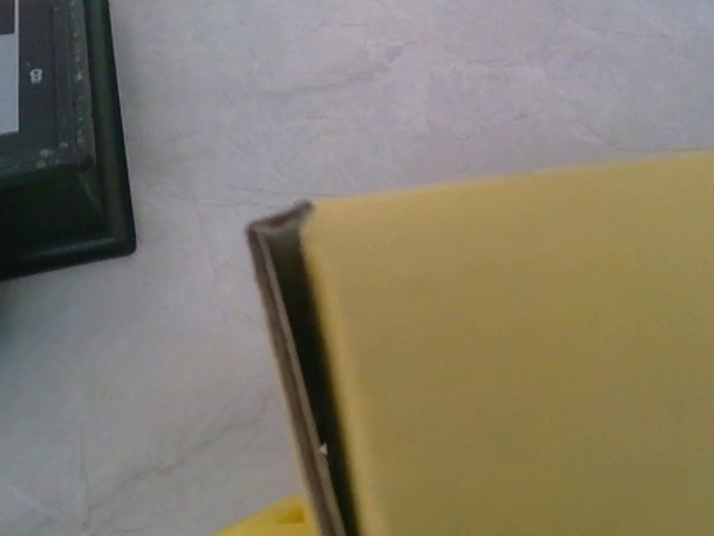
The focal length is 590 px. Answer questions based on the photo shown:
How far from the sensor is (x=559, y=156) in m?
0.218

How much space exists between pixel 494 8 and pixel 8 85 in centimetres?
19.4

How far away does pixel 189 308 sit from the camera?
0.587ft

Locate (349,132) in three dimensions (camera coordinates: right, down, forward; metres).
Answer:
(-0.003, -0.049, 0.220)

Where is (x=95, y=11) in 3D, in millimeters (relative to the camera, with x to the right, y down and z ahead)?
(-103, -101, 238)

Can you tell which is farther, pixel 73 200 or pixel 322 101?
pixel 322 101

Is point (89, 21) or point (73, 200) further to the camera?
point (89, 21)

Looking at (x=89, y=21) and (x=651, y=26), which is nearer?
(x=89, y=21)

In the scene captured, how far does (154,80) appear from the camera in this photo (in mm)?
231

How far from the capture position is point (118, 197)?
0.191 meters

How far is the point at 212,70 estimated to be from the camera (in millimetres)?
235

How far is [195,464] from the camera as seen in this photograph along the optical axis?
154 mm

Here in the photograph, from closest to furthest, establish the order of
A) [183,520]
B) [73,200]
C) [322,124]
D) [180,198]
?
[183,520] < [73,200] < [180,198] < [322,124]

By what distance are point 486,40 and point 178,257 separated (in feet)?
0.514

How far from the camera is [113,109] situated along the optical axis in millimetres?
216

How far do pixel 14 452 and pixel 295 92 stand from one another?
0.154 meters

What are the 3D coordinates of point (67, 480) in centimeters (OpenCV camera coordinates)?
(-7.6, 5.5, 15.0)

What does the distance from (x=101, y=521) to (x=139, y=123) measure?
0.455ft

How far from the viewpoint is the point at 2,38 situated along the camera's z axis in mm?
179

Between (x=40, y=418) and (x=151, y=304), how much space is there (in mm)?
44

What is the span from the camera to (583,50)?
0.821ft

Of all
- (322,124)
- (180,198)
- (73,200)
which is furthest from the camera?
(322,124)
